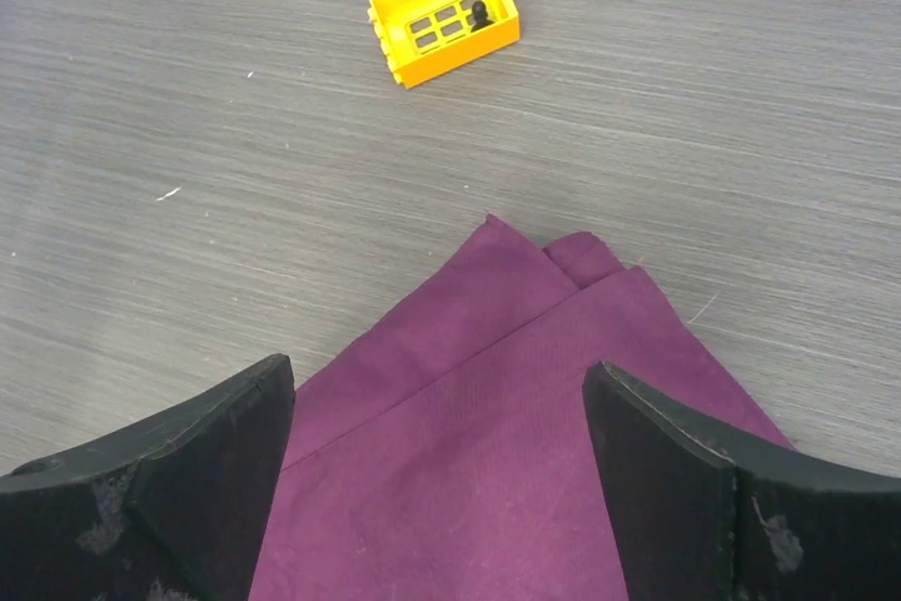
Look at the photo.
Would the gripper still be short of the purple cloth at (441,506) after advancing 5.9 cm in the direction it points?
no

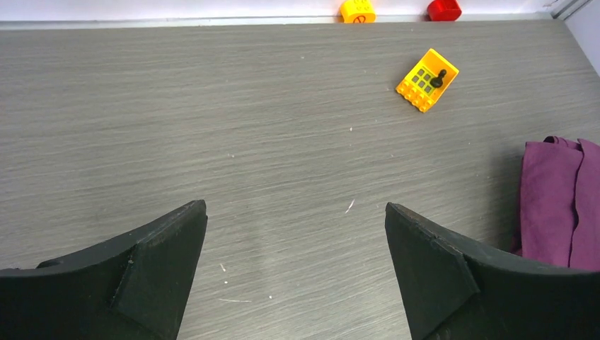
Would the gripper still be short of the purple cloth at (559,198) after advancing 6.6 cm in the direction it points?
yes

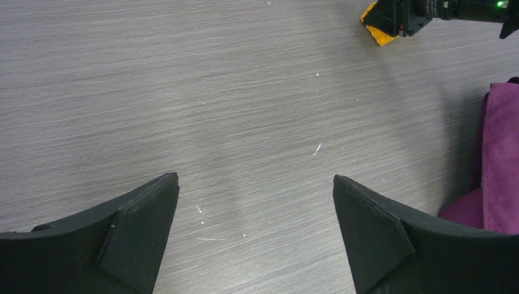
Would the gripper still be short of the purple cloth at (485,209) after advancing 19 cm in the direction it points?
no

